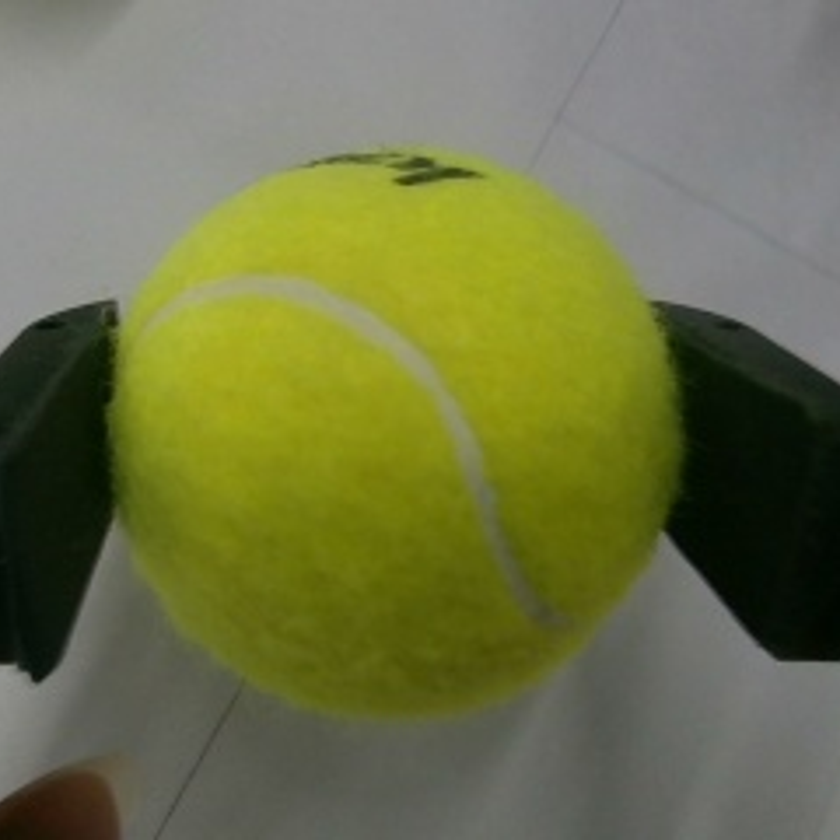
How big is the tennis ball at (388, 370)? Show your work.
Physical span ≈ 6.5 cm
Opposite edges: (364, 156), (427, 716)
Span in pixels = √((427 - 364)² + (716 - 156)²) = 564 px
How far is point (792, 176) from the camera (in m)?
0.147
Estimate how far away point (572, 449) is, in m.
0.078
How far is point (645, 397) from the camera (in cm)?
8.5
